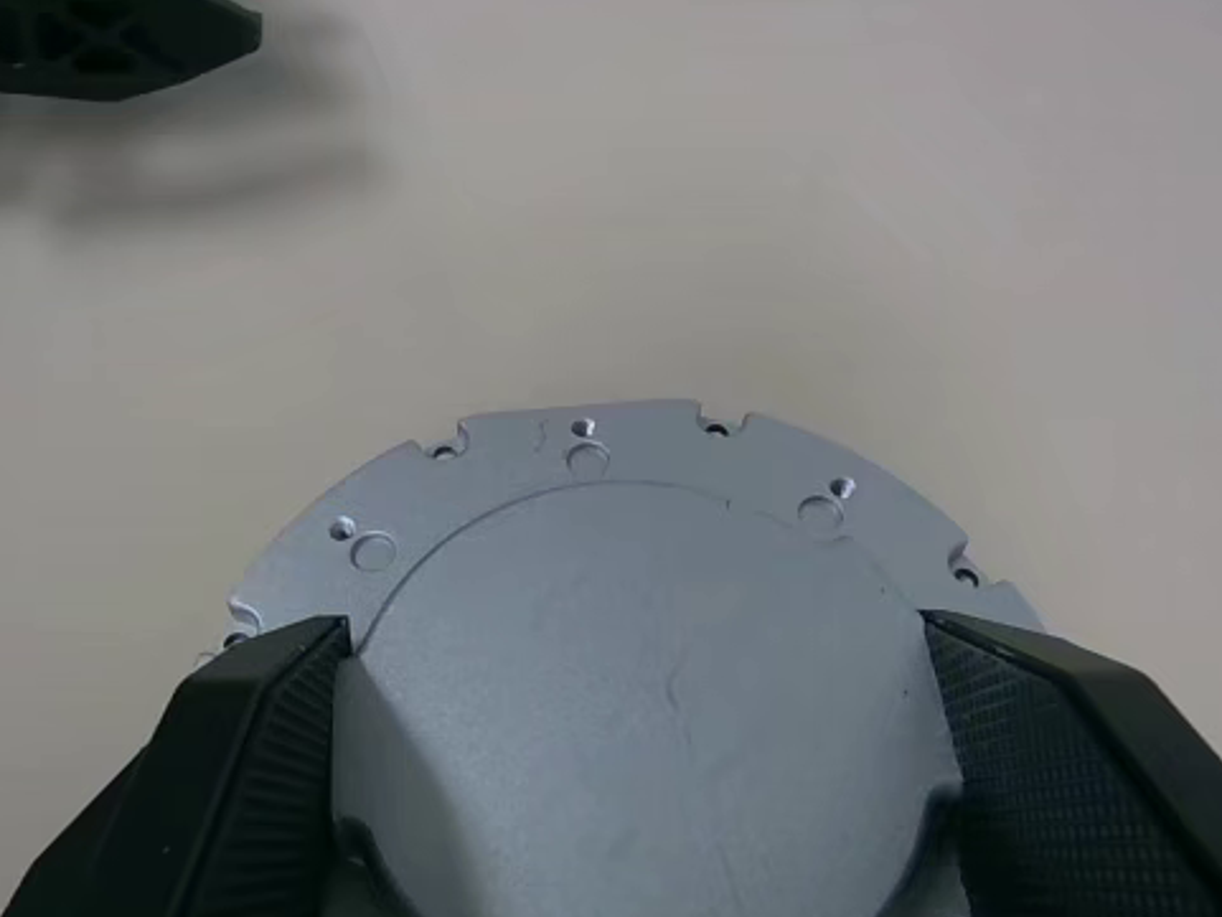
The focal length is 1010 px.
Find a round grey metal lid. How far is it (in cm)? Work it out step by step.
Location: (644, 750)
Edge pixels: (285, 533), (915, 857)
Span in the image = sqrt((915 - 285)**2 + (857 - 533)**2) = 708 px
True span ~ 6.8 cm
Depth = focal length * true span / span in the image = 1010 * 6.8 / 708 = 9.7 cm
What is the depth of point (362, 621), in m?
0.10
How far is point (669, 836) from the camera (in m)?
0.09
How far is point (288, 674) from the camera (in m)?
0.08
